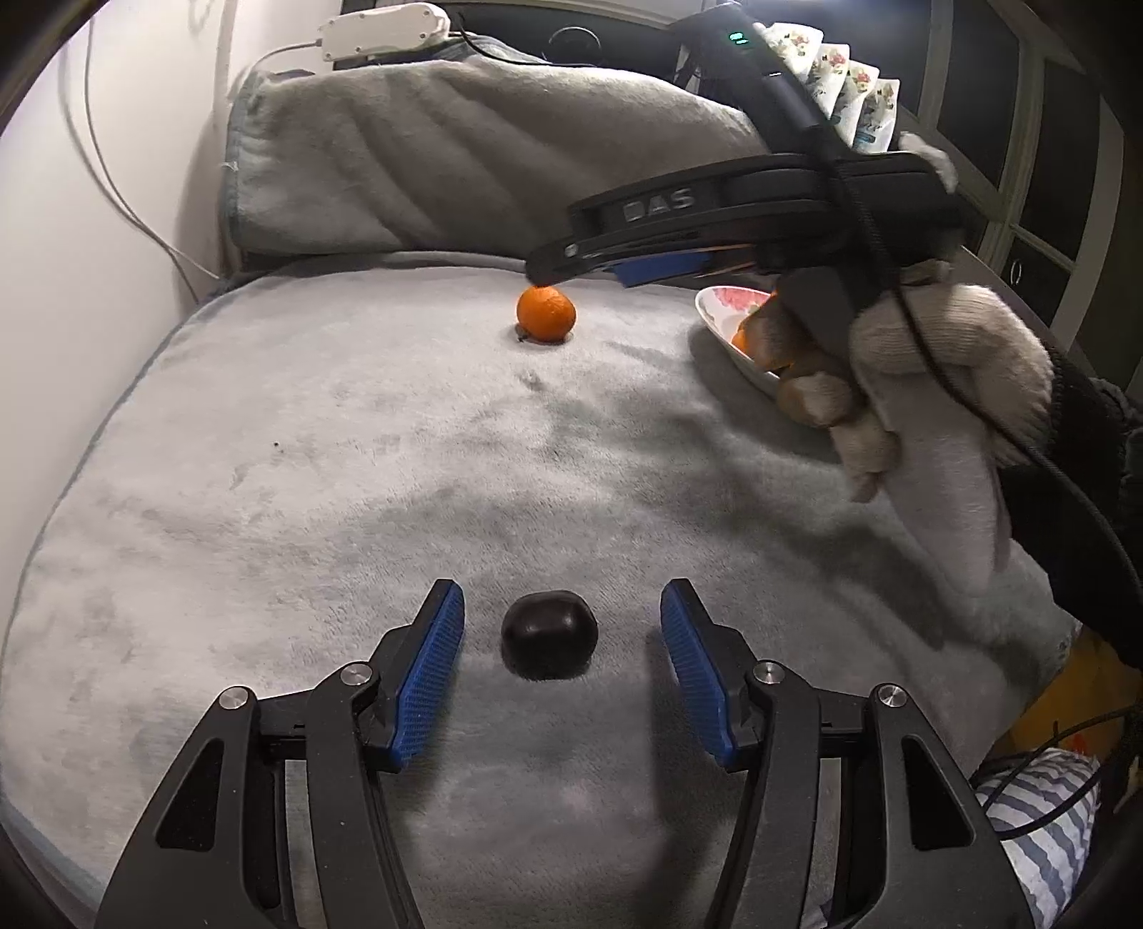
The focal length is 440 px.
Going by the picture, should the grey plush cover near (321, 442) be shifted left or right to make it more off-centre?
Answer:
left
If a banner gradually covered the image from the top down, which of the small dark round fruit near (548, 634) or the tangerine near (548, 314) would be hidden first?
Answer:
the tangerine
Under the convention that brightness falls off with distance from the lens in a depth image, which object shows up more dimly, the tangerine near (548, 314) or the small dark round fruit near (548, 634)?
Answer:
the tangerine
